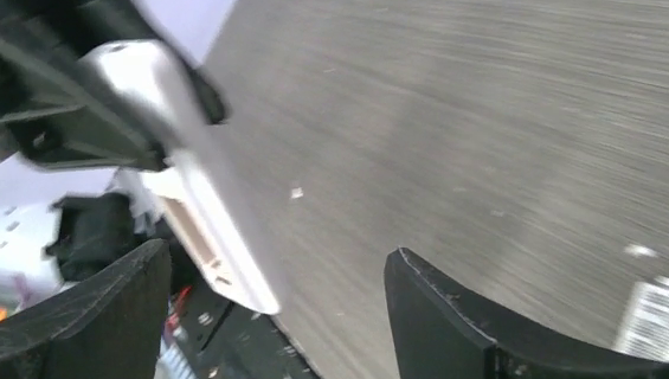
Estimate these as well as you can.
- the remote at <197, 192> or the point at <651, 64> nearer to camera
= remote at <197, 192>
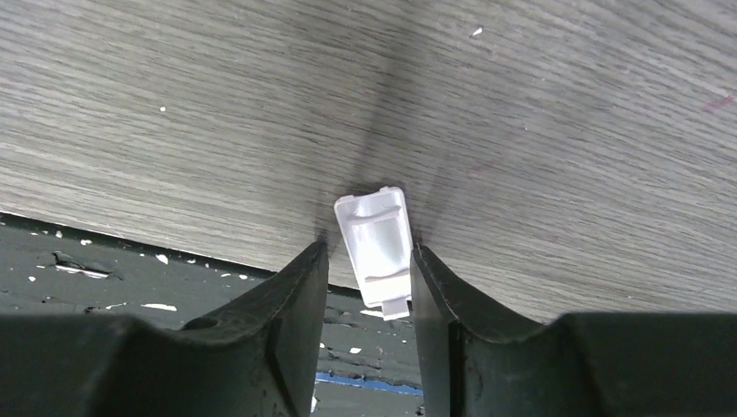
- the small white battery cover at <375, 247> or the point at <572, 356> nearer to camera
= point at <572, 356>
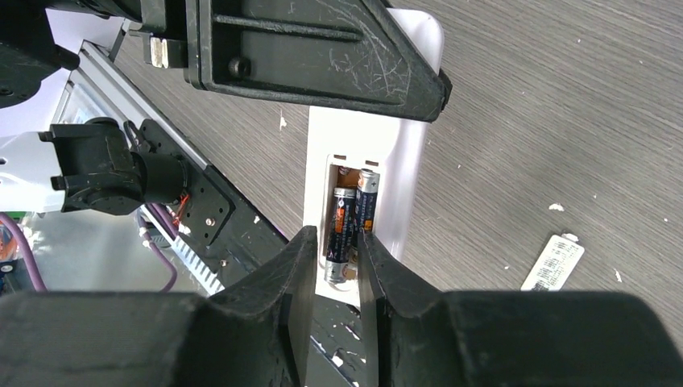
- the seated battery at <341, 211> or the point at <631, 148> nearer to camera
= seated battery at <341, 211>
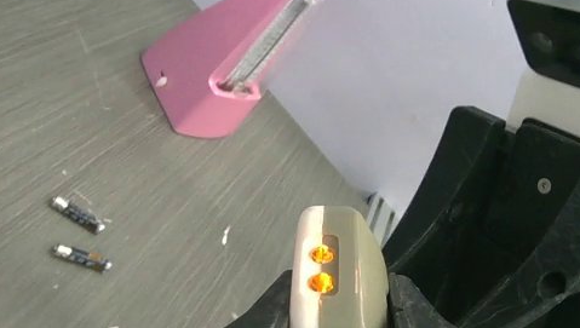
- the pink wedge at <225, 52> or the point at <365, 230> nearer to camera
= point at <365, 230>
